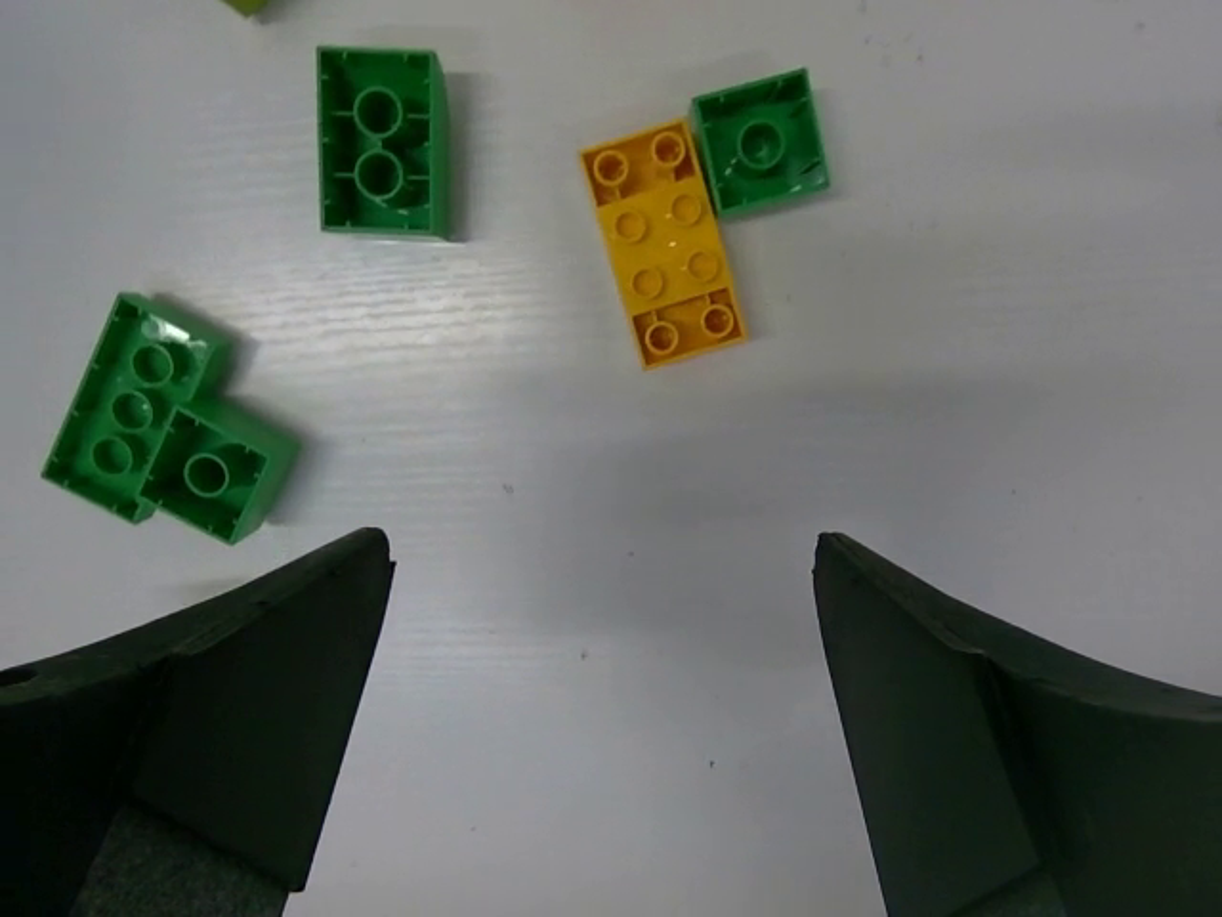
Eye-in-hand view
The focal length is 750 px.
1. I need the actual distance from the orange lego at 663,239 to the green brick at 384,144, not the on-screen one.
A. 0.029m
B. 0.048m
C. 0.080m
C.
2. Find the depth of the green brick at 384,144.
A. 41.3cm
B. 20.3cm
B.
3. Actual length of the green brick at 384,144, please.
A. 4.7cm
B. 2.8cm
A.
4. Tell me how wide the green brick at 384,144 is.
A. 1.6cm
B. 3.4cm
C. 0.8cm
B.
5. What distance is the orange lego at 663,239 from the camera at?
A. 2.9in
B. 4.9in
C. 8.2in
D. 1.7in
C.
